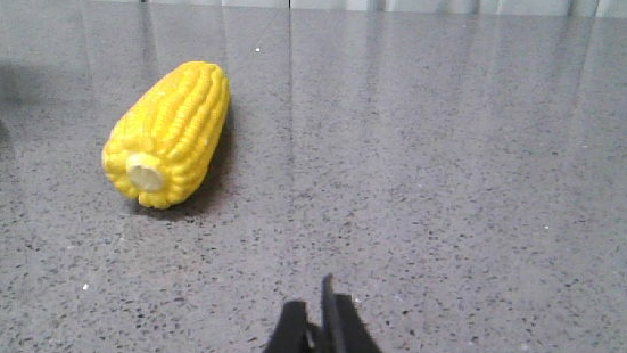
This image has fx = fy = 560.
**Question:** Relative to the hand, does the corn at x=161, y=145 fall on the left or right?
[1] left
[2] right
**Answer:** 1

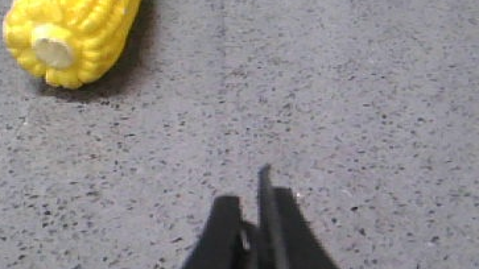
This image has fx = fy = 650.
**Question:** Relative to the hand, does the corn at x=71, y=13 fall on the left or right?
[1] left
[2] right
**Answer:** 1

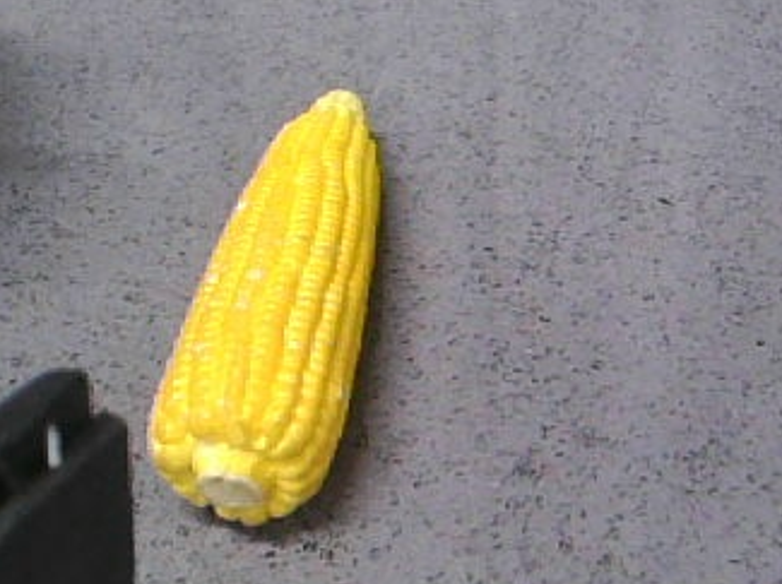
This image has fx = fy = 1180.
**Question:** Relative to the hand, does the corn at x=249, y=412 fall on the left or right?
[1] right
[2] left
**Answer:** 2

